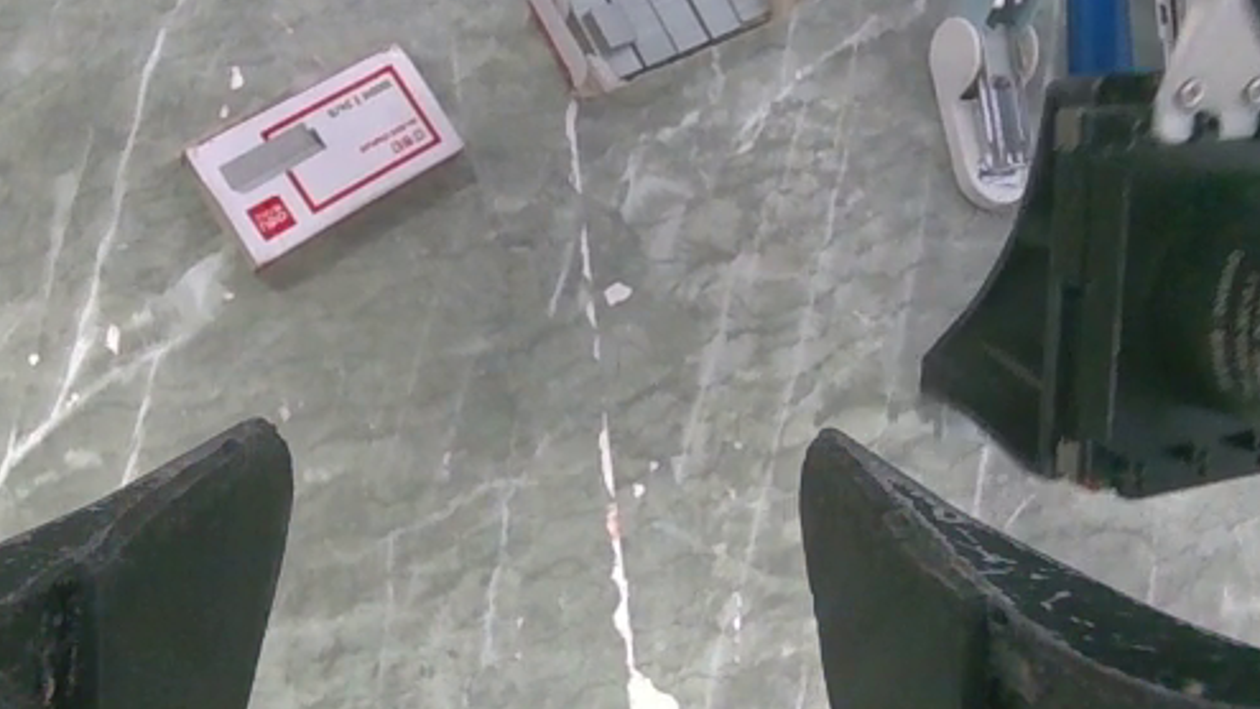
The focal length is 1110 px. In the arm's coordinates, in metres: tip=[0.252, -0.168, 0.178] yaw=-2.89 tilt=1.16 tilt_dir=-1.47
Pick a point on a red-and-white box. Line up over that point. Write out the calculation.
Red-and-white box: at (299, 164)
Spot straight below the gripper: (363, 523)
Gap right in the picture ≈ -0.026 m
Gap up in the picture ≈ 0.095 m
Picture right, in the arm's axes = (cos(yaw), sin(yaw)) = (cos(-2.89), sin(-2.89)) = (-0.969, -0.249)
Picture up, in the arm's axes = (-sin(yaw), cos(yaw)) = (0.249, -0.969)
Move = gap right × picture right + gap up × picture up = -0.026 × (-0.969, -0.249) + 0.095 × (0.249, -0.969) = (0.049, -0.086) m
Target = tip + move = (0.252, -0.168) + (0.049, -0.086) = (0.301, -0.254) m
Distance to move = √(0.049² + (-0.086)²) = 0.099 m
Lined up to begin with (within 0.02 m)? 0.099 ≥ 0.02, so no
